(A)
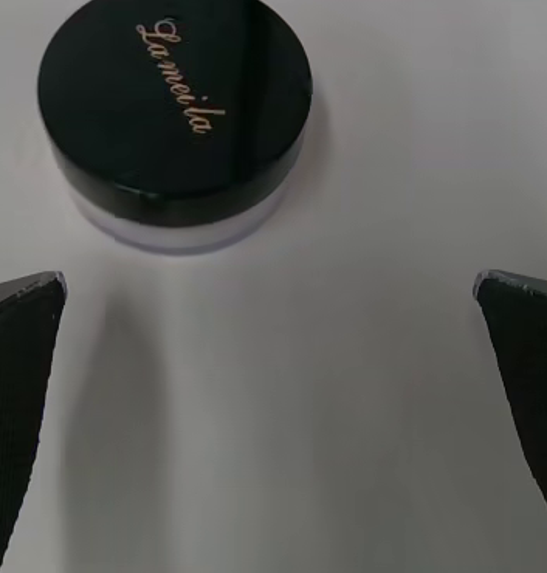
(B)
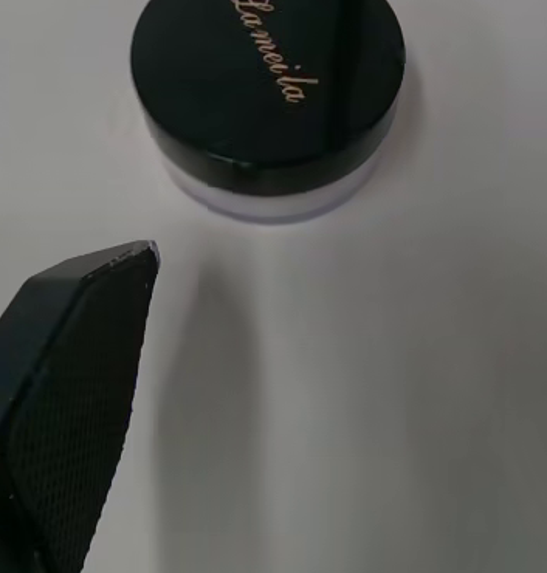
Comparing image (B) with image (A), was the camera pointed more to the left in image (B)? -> yes
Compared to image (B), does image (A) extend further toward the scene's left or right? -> right
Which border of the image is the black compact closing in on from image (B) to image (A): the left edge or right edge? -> left edge
